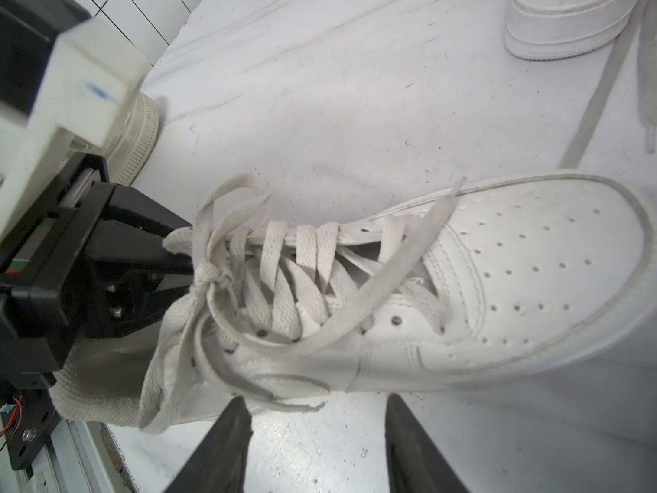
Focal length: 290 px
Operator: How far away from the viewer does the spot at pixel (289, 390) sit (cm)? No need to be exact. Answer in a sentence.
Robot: The distance between the lens and the spot at pixel (289, 390) is 13 centimetres.
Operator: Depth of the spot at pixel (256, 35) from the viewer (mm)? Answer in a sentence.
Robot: The camera sees the spot at pixel (256, 35) at a depth of 436 millimetres.
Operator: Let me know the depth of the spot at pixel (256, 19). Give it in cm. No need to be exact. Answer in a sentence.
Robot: Seen from the camera, the spot at pixel (256, 19) lies at a depth of 46 centimetres.
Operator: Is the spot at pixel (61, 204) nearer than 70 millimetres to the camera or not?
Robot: no
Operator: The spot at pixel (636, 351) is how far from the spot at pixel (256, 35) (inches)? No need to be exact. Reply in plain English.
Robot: Straight-line distance, the spot at pixel (256, 35) to the spot at pixel (636, 351): 20 inches.
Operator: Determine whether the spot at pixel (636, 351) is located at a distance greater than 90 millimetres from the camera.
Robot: yes
